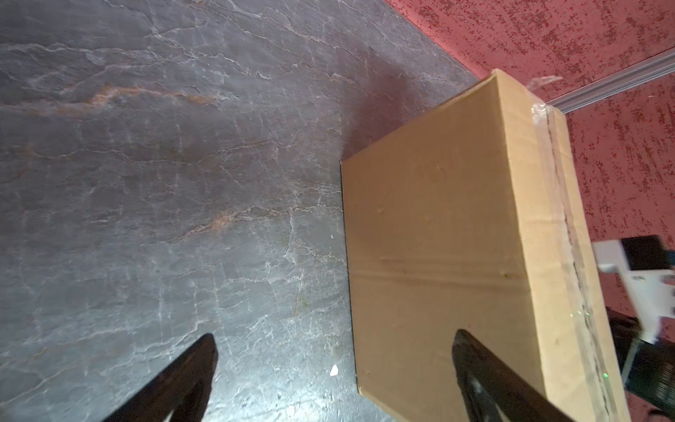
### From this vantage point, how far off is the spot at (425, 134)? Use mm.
177 millimeters

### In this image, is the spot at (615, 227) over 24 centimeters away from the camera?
yes

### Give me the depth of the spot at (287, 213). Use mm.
230 millimeters

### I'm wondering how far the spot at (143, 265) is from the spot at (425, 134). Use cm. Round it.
22 centimeters

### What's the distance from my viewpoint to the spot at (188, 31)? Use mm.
206 millimeters

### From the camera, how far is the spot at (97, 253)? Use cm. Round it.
15 centimeters

